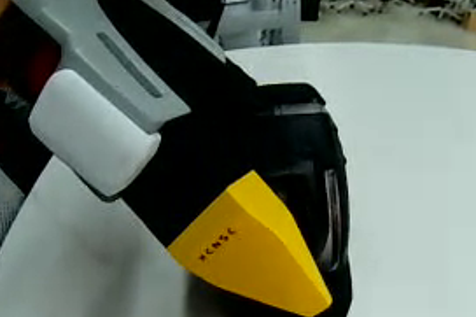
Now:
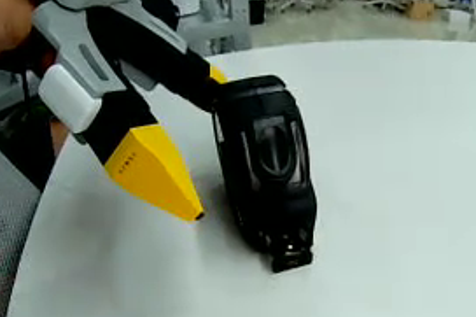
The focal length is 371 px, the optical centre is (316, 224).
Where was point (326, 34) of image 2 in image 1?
[380, 37]
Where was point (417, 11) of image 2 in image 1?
[474, 23]
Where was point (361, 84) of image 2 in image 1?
[420, 100]
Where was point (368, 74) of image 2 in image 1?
[428, 87]
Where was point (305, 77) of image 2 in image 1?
[353, 84]
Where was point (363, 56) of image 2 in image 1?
[422, 66]
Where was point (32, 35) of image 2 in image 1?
moved
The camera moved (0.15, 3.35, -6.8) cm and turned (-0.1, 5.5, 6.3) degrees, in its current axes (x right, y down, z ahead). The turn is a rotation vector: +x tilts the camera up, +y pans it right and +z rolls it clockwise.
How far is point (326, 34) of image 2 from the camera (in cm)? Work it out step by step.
In image 1: (380, 37)
Lens distortion: too large to triangulate
Estimated depth ~ 301.8 cm
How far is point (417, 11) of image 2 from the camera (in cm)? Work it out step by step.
In image 1: (474, 23)
Lens distortion: too large to triangulate
Estimated depth ~ 361.5 cm
